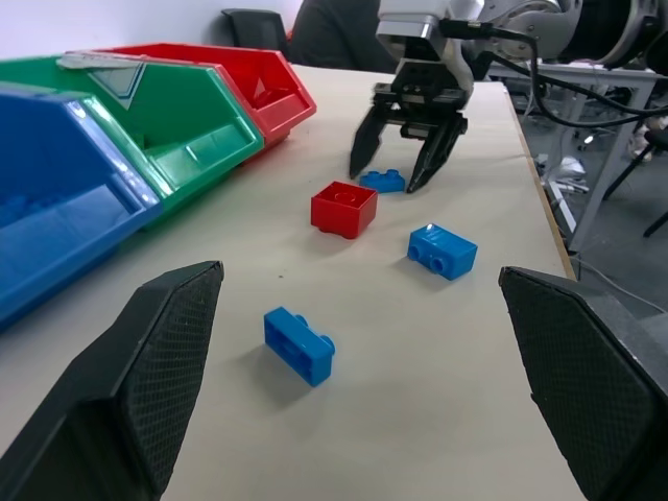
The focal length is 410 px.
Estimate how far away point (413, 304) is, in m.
0.201
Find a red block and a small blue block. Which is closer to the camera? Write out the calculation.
Red block: at (344, 208), depth ≈ 24.6 cm
Small blue block: at (390, 182), depth ≈ 30.3 cm
Depths: 24.6 < 30.3
Closer to the camera: red block
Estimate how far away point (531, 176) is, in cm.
34.0
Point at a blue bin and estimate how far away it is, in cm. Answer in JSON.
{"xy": [75, 198], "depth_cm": 18.3}
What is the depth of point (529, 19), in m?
0.325
